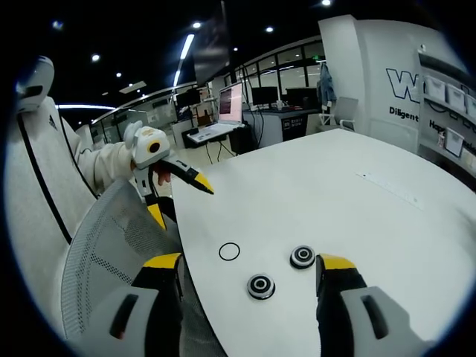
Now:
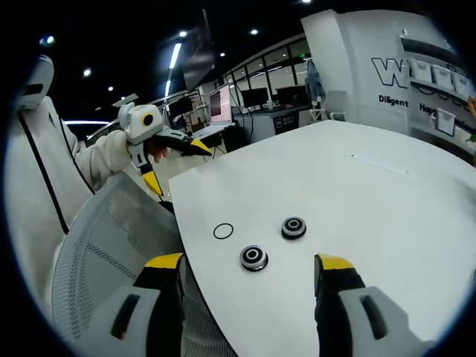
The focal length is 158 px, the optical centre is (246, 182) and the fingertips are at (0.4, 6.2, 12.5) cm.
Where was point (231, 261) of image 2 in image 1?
[237, 286]
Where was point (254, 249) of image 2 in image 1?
[262, 278]
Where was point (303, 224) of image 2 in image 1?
[313, 254]
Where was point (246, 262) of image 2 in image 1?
[253, 291]
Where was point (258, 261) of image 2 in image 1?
[266, 291]
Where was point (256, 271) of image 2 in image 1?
[262, 299]
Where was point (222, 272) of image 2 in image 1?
[228, 297]
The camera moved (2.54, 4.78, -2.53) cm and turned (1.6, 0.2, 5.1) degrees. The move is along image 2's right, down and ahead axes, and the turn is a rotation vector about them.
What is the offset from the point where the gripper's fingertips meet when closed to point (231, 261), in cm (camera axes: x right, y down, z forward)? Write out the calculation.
Match in image 1: (237, 286)
Lens distortion: too large to triangulate
Depth ≈ 24.3 cm
Right of the camera ≈ -2.5 cm
Down from the camera ≈ 13.4 cm
From the fingertips = (right, down, depth) − fingertips = (-2.5, 13.4, 24.3) − (0.4, 6.2, 12.5) = (-2.9, 7.2, 11.8) cm
Between the fingers? no
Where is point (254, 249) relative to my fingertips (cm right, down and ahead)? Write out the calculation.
Match in image 1: (262, 278)
Lens distortion: too large to triangulate
Depth ≈ 23.5 cm
Right of the camera ≈ 1.4 cm
Down from the camera ≈ 10.6 cm
From the fingertips = (right, down, depth) − fingertips = (1.4, 10.6, 23.5) − (0.4, 6.2, 12.5) = (1.0, 4.4, 11.0) cm
Between the fingers? no
